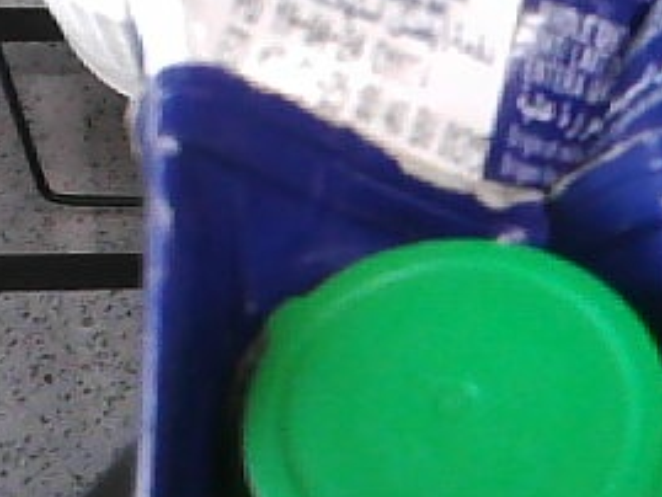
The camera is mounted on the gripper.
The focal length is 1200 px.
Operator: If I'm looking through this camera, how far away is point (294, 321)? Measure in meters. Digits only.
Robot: 0.083
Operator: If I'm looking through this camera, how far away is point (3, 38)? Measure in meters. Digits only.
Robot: 0.447
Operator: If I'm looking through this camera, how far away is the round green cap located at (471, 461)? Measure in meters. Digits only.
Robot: 0.079
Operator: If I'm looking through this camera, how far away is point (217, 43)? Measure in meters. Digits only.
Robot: 0.089
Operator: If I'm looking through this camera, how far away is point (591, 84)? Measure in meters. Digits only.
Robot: 0.092
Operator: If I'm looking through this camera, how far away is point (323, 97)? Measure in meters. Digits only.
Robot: 0.090
